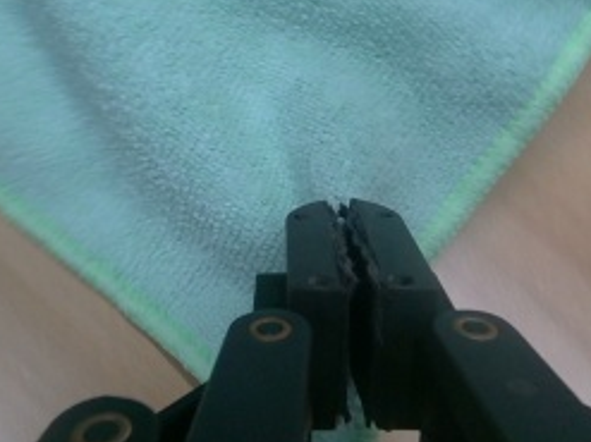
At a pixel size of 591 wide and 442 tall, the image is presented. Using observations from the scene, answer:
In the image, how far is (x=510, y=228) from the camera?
0.14m

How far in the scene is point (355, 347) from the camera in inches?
3.32

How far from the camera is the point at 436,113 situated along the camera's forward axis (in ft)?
0.44

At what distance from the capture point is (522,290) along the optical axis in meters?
0.13

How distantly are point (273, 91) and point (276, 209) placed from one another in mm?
36

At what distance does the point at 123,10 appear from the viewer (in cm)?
15.1

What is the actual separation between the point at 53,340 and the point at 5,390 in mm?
16

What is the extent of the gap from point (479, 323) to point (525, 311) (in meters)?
0.07

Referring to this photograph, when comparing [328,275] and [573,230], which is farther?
[573,230]

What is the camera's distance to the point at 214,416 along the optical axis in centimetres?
5.4

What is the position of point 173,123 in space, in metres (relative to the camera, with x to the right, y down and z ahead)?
(-0.031, -0.025, 0.133)

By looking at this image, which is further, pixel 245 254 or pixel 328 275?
pixel 245 254

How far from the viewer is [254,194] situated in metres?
0.12

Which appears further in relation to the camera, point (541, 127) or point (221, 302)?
point (541, 127)

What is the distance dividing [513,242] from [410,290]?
0.07m

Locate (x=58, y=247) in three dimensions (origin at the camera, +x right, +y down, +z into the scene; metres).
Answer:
(-0.058, 0.006, 0.126)

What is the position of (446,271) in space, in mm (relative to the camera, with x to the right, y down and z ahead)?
(38, 12, 130)

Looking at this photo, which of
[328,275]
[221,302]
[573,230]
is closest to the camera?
[328,275]

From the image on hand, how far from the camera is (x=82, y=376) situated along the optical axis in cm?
12.7

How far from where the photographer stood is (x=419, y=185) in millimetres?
127

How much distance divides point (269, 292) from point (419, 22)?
92 mm

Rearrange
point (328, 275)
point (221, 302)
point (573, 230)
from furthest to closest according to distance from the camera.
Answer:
point (573, 230)
point (221, 302)
point (328, 275)

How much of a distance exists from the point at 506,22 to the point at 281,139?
0.07 m
